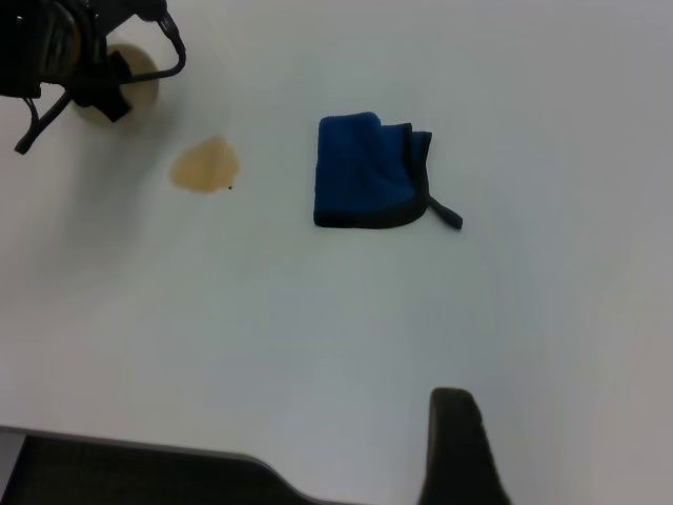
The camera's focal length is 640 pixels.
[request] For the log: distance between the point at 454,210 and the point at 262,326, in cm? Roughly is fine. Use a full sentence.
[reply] The distance of the point at 454,210 from the point at 262,326 is about 20 centimetres.
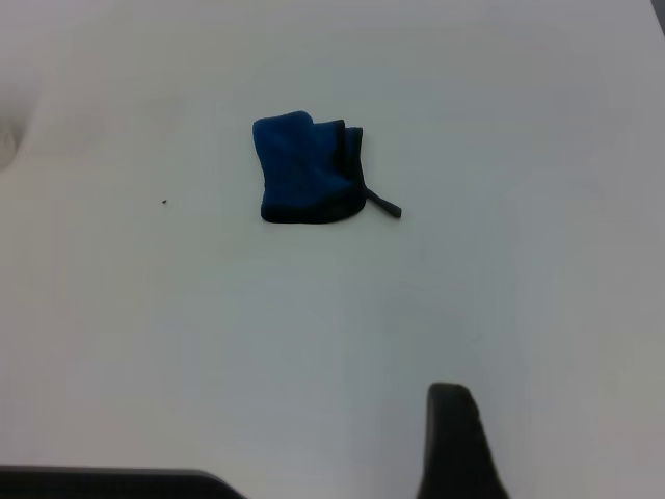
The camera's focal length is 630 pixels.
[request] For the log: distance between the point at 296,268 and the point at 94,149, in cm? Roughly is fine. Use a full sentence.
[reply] The distance of the point at 296,268 from the point at 94,149 is about 24 centimetres.
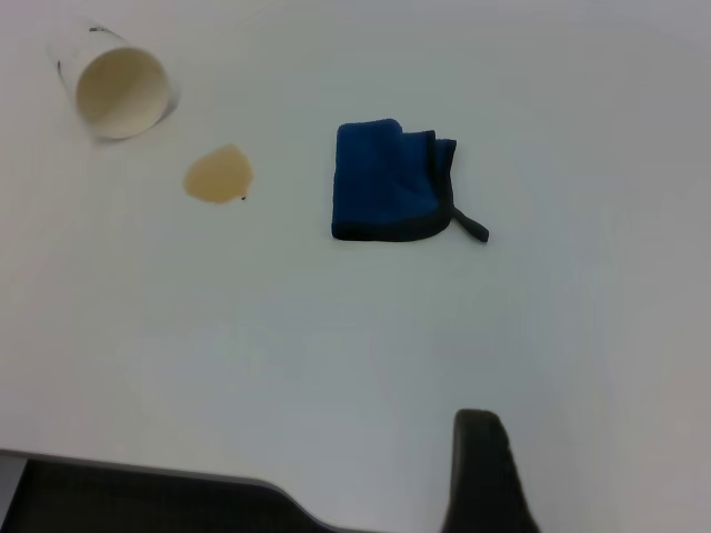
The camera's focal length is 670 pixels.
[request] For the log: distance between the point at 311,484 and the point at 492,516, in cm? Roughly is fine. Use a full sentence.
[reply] The distance of the point at 311,484 from the point at 492,516 is about 39 centimetres.
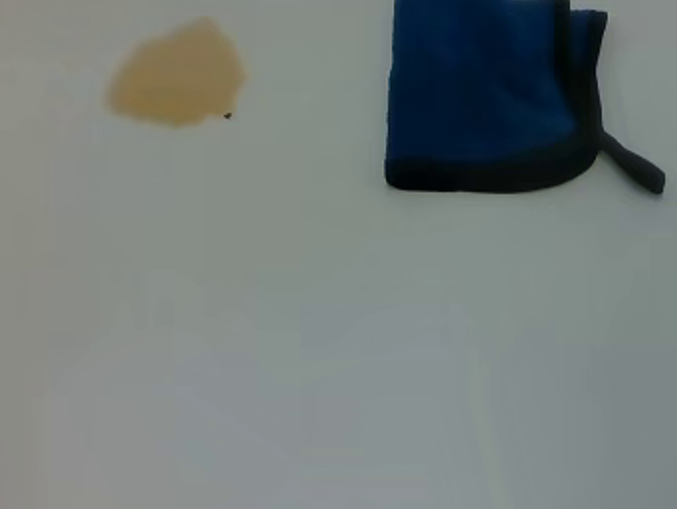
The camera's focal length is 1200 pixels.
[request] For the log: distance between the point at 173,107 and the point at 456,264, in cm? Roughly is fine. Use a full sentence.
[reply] The distance of the point at 173,107 from the point at 456,264 is about 17 centimetres.
